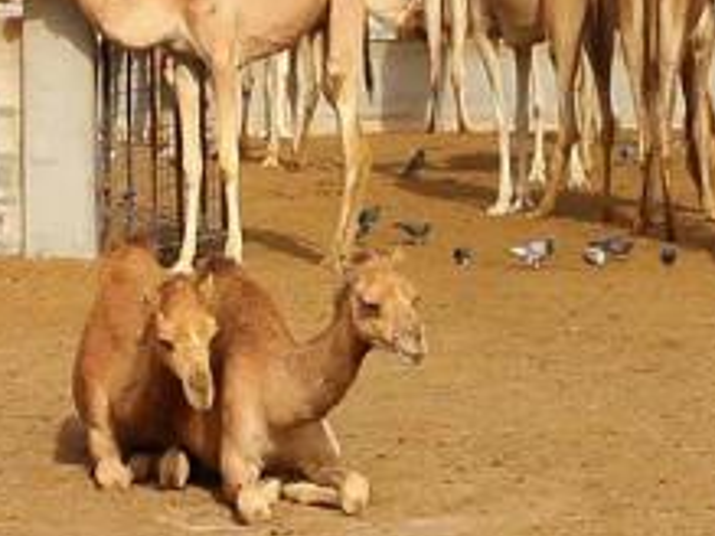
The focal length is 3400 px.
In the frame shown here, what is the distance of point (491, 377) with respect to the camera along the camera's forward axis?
42.0ft

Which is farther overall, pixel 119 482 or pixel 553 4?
pixel 553 4

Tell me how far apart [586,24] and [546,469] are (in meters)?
8.29

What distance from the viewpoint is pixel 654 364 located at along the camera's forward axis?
13.1m

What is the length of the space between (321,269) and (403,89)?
9069mm

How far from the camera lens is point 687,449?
11.3 metres

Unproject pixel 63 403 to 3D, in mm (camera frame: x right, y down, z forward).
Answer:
(-1051, 485, 12208)

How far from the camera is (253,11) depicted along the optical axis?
52.9ft

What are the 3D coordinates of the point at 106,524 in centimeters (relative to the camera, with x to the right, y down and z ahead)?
(-74, 75, 1002)

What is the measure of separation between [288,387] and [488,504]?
75 centimetres

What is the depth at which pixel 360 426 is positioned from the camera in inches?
459

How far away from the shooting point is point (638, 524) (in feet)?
32.7

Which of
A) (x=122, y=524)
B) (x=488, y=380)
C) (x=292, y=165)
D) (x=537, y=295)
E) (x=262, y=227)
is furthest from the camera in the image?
(x=292, y=165)

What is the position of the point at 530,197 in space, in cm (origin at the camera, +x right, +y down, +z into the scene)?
(100, -41, 1967)

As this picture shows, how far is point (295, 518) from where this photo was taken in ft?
32.9

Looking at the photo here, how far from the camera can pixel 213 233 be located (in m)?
17.0

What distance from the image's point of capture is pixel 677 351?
1346 cm

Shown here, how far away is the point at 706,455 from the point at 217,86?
535 cm

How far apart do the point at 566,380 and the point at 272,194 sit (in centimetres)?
762

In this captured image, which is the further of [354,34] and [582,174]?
[582,174]

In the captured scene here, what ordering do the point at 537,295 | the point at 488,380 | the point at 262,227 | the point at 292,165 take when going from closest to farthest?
1. the point at 488,380
2. the point at 537,295
3. the point at 262,227
4. the point at 292,165

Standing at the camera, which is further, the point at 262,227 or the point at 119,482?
the point at 262,227

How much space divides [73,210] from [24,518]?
18.8 ft
